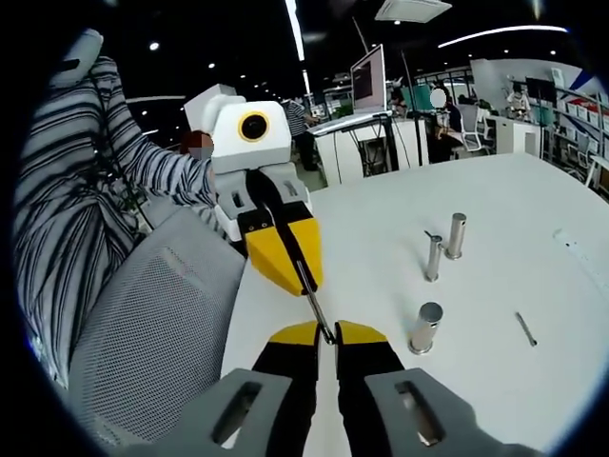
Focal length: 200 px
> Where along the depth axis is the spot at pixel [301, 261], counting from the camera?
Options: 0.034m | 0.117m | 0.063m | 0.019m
0.117m
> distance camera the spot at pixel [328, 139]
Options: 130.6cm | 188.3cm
188.3cm
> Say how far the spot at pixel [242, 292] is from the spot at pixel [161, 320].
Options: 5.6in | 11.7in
5.6in
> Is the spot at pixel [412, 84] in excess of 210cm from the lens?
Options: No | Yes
No
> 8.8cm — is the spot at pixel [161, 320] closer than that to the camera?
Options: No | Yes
No
